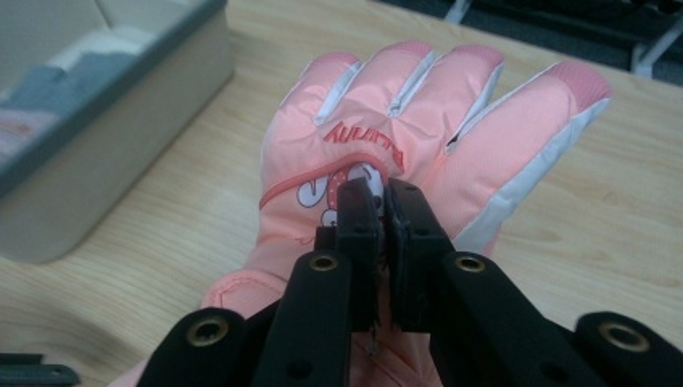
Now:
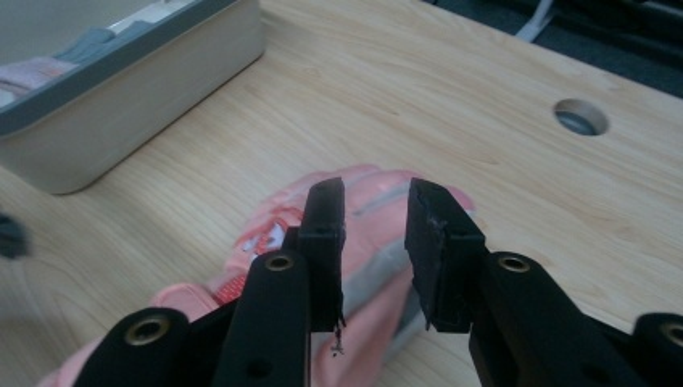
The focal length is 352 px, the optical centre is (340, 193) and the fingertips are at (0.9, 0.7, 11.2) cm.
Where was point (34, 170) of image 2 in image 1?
[16, 241]
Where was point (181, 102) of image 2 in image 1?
[163, 137]
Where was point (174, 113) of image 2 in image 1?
[158, 149]
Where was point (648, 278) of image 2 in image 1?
[639, 235]
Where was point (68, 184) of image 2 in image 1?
[54, 248]
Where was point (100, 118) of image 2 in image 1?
[86, 169]
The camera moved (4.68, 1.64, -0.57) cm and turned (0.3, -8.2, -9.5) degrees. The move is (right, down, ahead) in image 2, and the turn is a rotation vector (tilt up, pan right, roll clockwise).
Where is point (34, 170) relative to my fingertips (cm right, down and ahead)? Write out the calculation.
Same point in image 1: (16, 241)
Lens distortion: small
Without the rotation = (16, 241) rotated by (-0.3, 8.2, 9.5) degrees = (95, 193)
Shift in x = 95 - 34 = 61 px
Pixels from centre = 95 - 340 = -245 px
Depth = (focal length · move right - pixels from centre · move ahead) / shift = (352 · 4.68 - (-245) · (-0.57)) / 61 = (1647.36 - 139.65) / 61 = 1507.71 / 61 = 24.7 cm
Right of the camera ≈ -21.8 cm
Down from the camera ≈ -1.6 cm
Offset = (right, down, depth) - fingertips = (-21.8, -1.6, 24.7) - (0.9, 0.7, 11.2) = (-22.7, -2.3, 13.5) cm
Between the fingers? no
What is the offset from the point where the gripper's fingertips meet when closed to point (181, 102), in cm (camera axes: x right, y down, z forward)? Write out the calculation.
Same point in image 1: (163, 137)
Lens distortion: small
Without the rotation = (163, 137) rotated by (-0.3, 8.2, 9.5) degrees = (233, 119)
Shift in x = 233 - 181 = 52 px
Pixels from centre = 233 - 340 = -107 px
Depth = (focal length · move right - pixels from centre · move ahead) / shift = (352 · 4.68 - (-107) · (-0.57)) / 52 = (1647.36 - 60.99) / 52 = 1586.37 / 52 = 30.5 cm
Right of the camera ≈ -14.0 cm
Down from the camera ≈ -8.0 cm
Offset = (right, down, depth) - fingertips = (-14.0, -8.0, 30.5) - (0.9, 0.7, 11.2) = (-14.9, -8.7, 19.3) cm
Between the fingers? no
